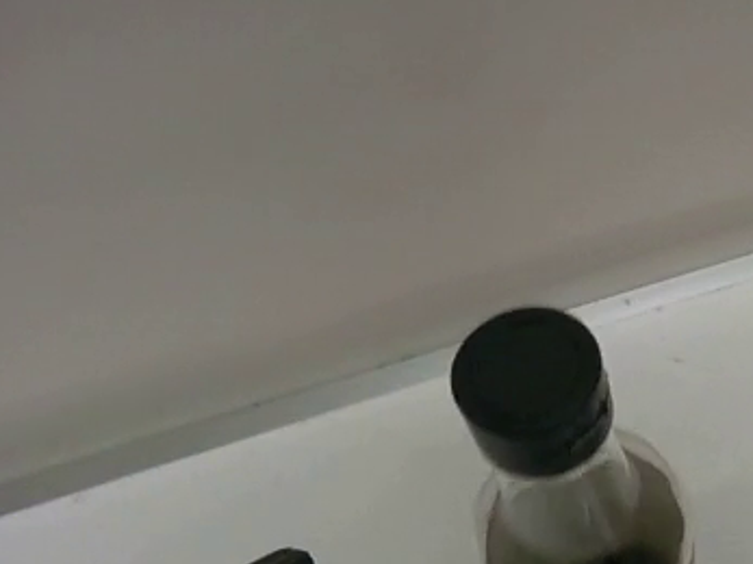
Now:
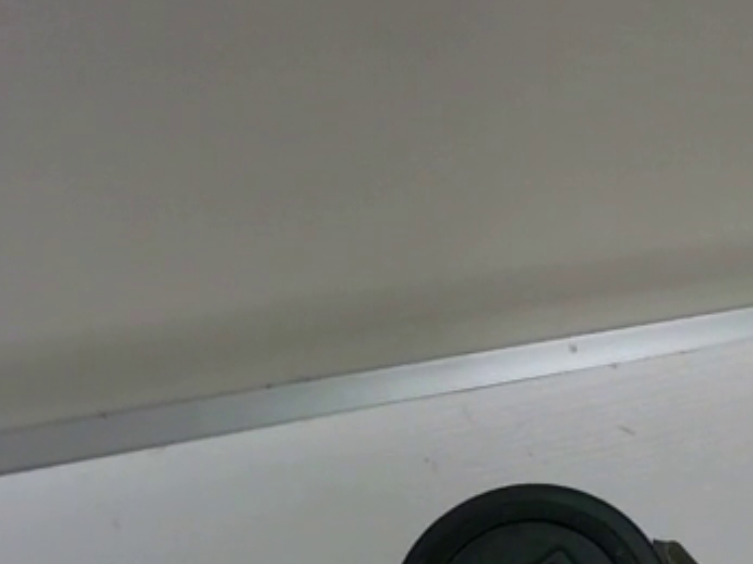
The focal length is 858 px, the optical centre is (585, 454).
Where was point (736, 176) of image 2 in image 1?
[735, 130]
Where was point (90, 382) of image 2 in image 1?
[245, 377]
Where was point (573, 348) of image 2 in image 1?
[627, 301]
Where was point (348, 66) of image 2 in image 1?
[405, 90]
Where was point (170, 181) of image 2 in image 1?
[289, 200]
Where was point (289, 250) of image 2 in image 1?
[383, 245]
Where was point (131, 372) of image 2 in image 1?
[275, 364]
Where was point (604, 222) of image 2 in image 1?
[631, 186]
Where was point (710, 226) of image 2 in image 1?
[723, 177]
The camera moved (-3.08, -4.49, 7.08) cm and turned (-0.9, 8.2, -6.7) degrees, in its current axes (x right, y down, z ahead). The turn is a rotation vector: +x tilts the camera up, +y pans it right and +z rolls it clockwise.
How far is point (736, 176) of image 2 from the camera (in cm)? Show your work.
Same point in image 1: (735, 130)
Lens distortion: small
Corrected for the turn = (735, 130) rotated by (0.9, -8.2, 6.7) degrees = (648, 133)
Disparity in x = 648 - 736 = -88 px
Pixels from centre = 648 - 585 = 63 px
Depth = (focal length * move right - pixels from centre * move ahead) / disparity = (858 * (-3.08) - 63 * 7.08) / (-88) = (-2642.64 - 446.04) / (-88) = -3088.68 / (-88) = 35.1 cm
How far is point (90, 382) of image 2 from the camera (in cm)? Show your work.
Same point in image 1: (245, 377)
Lens distortion: small
Corrected for the turn = (245, 377) rotated by (0.9, -8.2, 6.7) degrees = (106, 308)
Disparity in y = 308 - 382 = -74 px
Pixels from centre = 308 - 454 = -146 px
Depth = (focal length * move down - pixels from centre * move ahead) / disparity = (858 * (-4.49) - (-146) * 7.08) / (-74) = (-3852.42 - (-1033.68)) / (-74) = -2818.74 / (-74) = 38.1 cm
